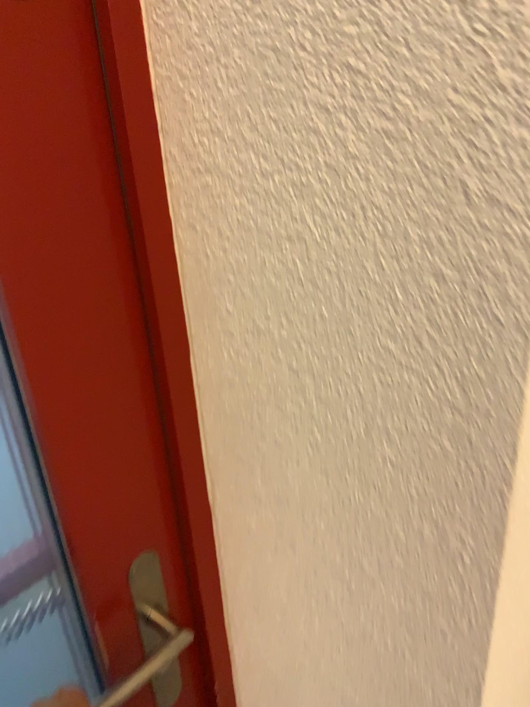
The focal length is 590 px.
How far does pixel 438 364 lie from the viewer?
368 millimetres

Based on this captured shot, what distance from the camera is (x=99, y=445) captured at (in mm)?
538

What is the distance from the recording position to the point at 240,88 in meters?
0.40

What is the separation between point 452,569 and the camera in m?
0.41

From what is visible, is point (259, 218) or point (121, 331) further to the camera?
point (121, 331)

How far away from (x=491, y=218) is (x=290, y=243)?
149mm

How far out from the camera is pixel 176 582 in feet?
2.12

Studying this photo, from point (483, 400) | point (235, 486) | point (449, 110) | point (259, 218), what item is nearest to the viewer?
point (449, 110)

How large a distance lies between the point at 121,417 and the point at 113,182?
0.69ft

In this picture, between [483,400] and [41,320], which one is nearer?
[483,400]

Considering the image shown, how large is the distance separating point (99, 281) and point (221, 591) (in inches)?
14.8

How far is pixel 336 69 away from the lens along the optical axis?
1.13ft

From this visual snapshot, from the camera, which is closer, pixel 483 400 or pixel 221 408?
pixel 483 400

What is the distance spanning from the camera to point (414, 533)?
432 mm

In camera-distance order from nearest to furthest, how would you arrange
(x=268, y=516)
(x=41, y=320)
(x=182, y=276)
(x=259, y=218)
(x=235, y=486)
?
(x=259, y=218) < (x=41, y=320) < (x=182, y=276) < (x=268, y=516) < (x=235, y=486)

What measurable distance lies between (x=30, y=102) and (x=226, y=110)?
5.4 inches

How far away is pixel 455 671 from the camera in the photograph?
17.6 inches

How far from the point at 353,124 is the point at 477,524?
27 cm

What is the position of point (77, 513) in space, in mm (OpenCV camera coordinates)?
(-163, 147, 518)

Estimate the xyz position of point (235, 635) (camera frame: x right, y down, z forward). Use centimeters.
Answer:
(-3, 34, 70)

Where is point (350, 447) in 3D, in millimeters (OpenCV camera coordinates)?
(65, 76, 444)

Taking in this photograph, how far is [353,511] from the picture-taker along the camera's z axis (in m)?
0.47

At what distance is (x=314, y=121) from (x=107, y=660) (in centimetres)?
54
